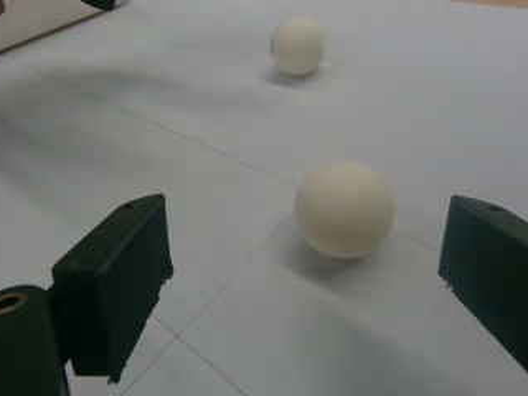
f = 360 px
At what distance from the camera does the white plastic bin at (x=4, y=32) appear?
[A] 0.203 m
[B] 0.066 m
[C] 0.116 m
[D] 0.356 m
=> D
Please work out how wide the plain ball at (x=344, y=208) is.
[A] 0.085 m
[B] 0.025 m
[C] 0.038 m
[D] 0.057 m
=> C
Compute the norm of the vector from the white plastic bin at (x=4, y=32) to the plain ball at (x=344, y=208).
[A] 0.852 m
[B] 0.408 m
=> B
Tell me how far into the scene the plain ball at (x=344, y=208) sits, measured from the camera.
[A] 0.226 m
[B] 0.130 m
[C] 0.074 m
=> B
